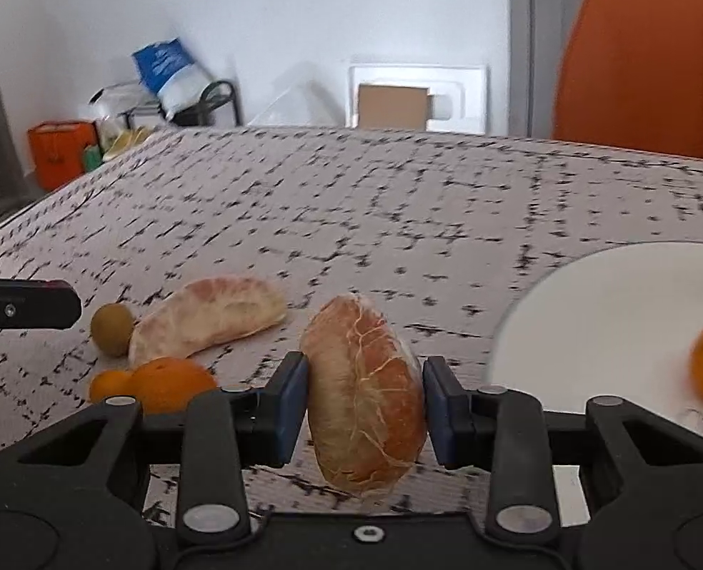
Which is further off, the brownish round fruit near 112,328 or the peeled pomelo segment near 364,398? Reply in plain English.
Probably the brownish round fruit.

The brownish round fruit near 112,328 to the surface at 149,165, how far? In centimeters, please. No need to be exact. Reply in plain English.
It comes to 29 cm.

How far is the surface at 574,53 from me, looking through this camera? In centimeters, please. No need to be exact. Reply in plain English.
57 cm.

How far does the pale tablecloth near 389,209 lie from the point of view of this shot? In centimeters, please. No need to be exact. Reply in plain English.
Its depth is about 37 cm.

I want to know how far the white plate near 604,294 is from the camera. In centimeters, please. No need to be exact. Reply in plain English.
That's 23 cm.

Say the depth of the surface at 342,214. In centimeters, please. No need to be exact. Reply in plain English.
Roughly 37 cm from the viewpoint.

